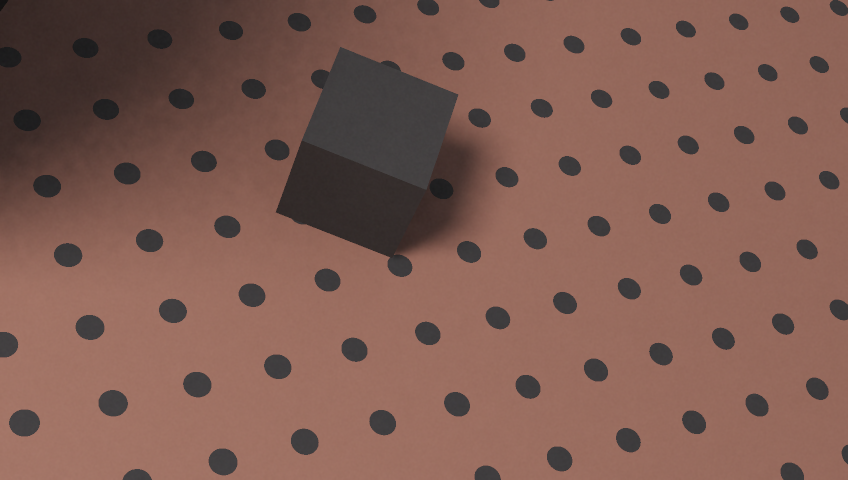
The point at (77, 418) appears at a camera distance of 20.9 inches.
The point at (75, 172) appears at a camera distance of 23.0 inches.
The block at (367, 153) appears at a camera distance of 22.2 inches.
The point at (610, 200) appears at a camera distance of 25.6 inches.
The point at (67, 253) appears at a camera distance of 22.2 inches.
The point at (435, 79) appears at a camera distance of 26.0 inches.
